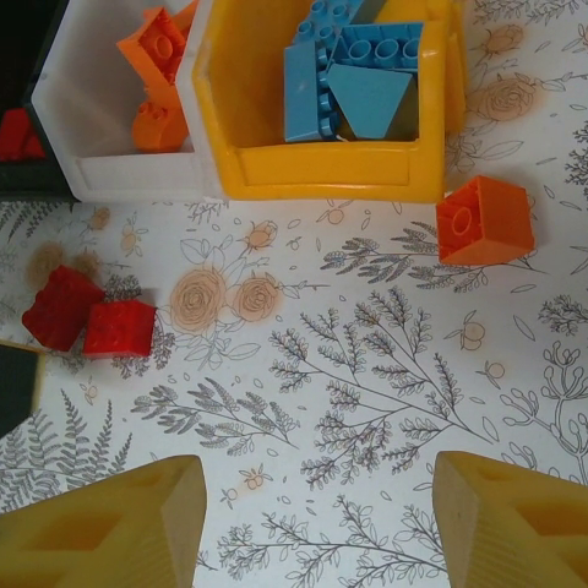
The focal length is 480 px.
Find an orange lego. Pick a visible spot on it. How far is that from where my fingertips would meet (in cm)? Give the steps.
Where the fingertips would meet: at (319, 475), depth ≈ 9.3 cm
Orange lego: at (485, 229), depth ≈ 20.3 cm
Ahead = object depth − fingertip depth = 20.3 − 9.3 = 11.0 cm
Right of the fingertips ≈ 7.2 cm
Down from the fingertips ≈ -6.3 cm
Total distance = √(ahead² + right² + down²) = √(11.0² + 7.2² + (-6.3)²) = 14.6 cm
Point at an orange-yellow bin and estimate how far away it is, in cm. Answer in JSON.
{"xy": [238, 74], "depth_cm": 25.0}
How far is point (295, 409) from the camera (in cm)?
24.6
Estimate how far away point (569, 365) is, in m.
0.204
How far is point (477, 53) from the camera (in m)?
0.266
